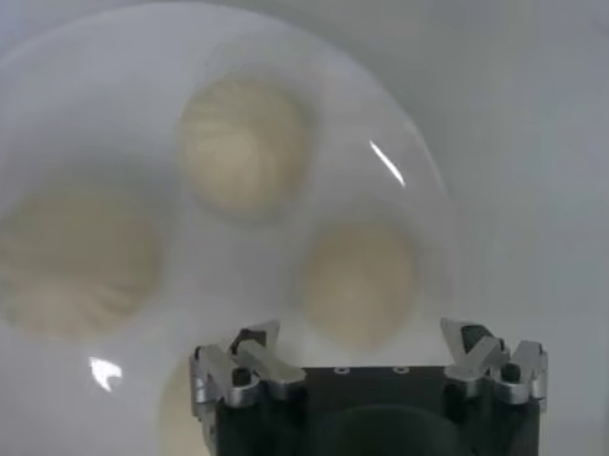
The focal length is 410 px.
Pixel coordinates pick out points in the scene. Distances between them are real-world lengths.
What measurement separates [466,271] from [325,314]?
118mm

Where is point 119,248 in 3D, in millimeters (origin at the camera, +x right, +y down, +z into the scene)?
(-107, 12, 247)

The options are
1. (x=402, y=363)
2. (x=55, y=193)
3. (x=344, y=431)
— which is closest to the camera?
(x=344, y=431)

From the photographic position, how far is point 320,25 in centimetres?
28.6

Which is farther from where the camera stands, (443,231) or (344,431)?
(443,231)

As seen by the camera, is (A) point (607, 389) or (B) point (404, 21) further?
(A) point (607, 389)

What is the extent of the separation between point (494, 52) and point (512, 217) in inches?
5.29

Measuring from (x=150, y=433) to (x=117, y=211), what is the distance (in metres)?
0.133

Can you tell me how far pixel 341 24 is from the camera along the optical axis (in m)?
0.289

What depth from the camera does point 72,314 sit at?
0.239 metres

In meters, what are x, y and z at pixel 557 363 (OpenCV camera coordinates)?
(0.217, 0.116, 0.327)

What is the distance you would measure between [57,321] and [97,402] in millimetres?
52

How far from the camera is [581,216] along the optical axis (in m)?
0.336

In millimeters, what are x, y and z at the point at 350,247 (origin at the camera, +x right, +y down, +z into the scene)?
(32, 13, 282)

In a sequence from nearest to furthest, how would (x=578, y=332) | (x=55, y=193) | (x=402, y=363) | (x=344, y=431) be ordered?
(x=344, y=431), (x=55, y=193), (x=402, y=363), (x=578, y=332)

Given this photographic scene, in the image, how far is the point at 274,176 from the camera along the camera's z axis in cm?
27.1

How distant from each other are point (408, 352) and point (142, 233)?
197 mm

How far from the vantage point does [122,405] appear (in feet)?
0.809

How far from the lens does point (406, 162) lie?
11.32 inches

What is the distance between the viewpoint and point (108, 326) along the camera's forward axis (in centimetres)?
24.3

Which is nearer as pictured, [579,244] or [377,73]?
[377,73]

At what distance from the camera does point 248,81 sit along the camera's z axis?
0.867 ft

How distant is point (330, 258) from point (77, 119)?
170 millimetres
